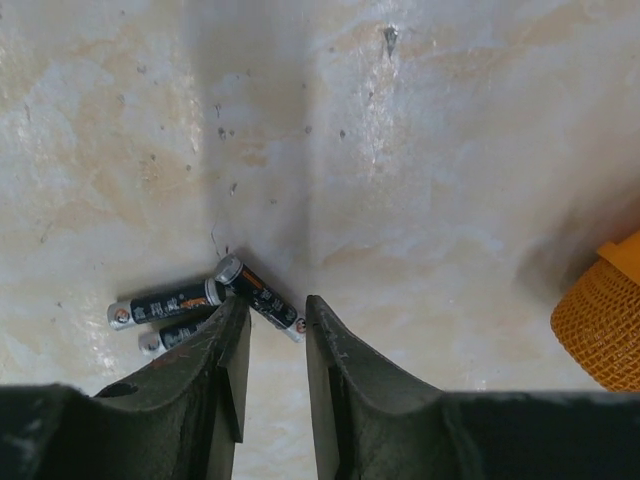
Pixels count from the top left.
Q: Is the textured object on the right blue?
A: No, it's orange.
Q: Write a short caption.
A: Gripper above small cylinders on a speckled surface
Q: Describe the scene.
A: A dark two-fingered gripper reaches in from the bottom over a pale, speckled surface with tan patches. Three small dark cylinders with light ends lie close together near its fingers. Part of an orange textured object is visible at the right edge.
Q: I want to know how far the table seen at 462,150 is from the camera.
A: ~13.5 cm
